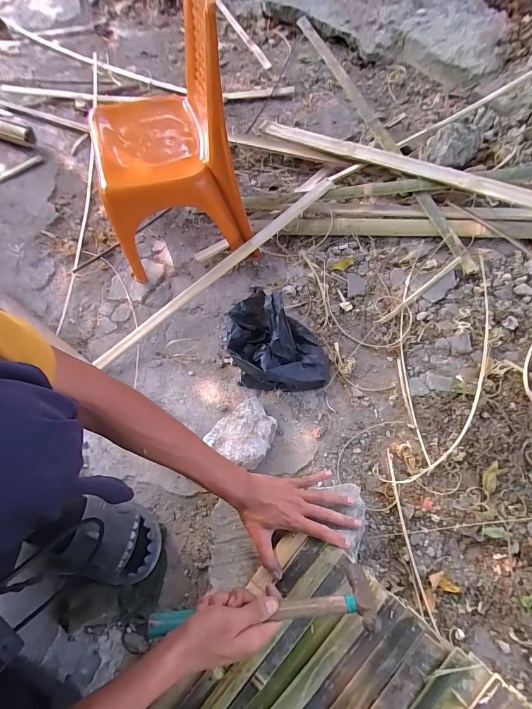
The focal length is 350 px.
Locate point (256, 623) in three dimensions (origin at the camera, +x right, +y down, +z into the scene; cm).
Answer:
(-1.1, 31.8, 38.3)

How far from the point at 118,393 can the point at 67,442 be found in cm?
14.7

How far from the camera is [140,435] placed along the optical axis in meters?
0.42

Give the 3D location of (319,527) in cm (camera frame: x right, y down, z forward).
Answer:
(8.1, 26.6, 51.1)

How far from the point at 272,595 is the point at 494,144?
1.06 metres

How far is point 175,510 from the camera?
0.63 meters

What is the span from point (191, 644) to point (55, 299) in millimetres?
830

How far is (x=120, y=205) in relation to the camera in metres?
0.73

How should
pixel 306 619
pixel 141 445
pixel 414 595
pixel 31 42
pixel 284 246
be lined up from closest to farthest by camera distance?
pixel 141 445 → pixel 306 619 → pixel 414 595 → pixel 284 246 → pixel 31 42

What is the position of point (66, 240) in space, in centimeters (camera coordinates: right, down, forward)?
(-54.8, -30.4, 98.6)

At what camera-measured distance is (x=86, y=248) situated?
97.6cm

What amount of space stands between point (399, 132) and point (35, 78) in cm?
134.6

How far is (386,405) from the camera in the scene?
67.8 centimetres

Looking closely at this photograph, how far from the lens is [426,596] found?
0.54 metres

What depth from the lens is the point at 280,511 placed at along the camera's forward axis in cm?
51.7

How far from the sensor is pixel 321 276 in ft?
2.65

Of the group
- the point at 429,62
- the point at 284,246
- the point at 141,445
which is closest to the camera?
the point at 141,445

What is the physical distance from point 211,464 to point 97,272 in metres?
0.68

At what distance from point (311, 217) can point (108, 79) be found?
3.326 feet

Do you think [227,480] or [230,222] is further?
[230,222]

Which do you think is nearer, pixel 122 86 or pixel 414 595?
pixel 414 595

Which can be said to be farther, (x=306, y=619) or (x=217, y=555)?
(x=217, y=555)

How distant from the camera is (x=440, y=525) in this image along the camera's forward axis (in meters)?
0.58
